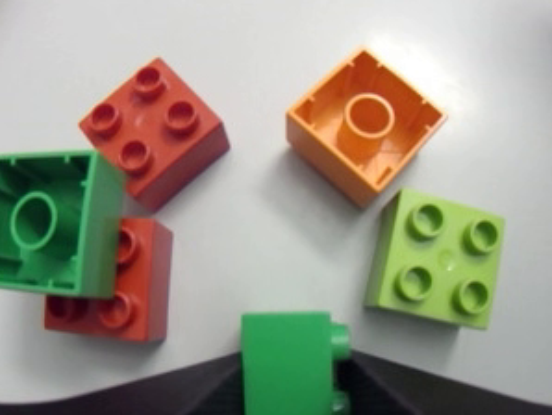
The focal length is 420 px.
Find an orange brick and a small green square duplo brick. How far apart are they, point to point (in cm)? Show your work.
Orange brick: at (362, 121), depth: about 11.3 cm
Small green square duplo brick: at (62, 184), depth: about 9.0 cm
Difference across the image: about 7.8 cm
Depth difference = 11.3 - 9.0 = 2.3 cm
Total distance = sqrt(difference across the image^2 + depth difference^2) = sqrt(7.8^2 + 2.3^2) = 8.1 cm
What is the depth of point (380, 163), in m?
0.12
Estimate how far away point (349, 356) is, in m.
0.10
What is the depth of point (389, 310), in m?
0.11
